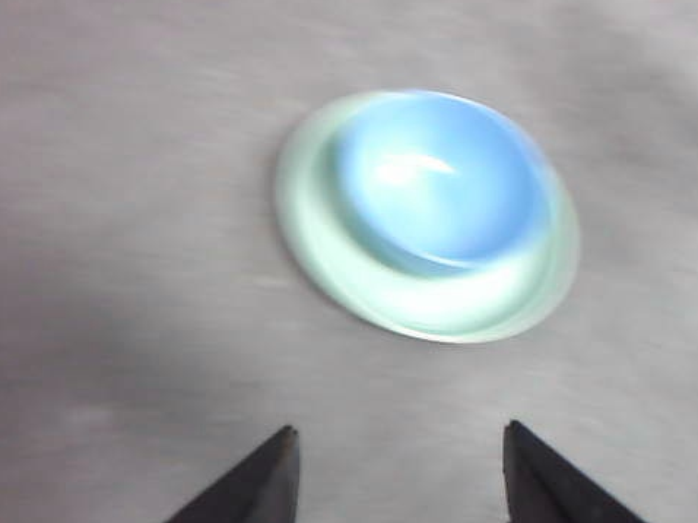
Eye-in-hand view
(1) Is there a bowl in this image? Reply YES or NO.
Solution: YES
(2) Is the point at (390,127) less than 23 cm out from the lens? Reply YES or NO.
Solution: NO
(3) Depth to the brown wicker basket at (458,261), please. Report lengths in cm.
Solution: No brown wicker basket in view, so I can't say.
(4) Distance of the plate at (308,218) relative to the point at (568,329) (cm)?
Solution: roughly 20 cm
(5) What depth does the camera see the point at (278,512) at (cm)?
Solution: 10 cm.
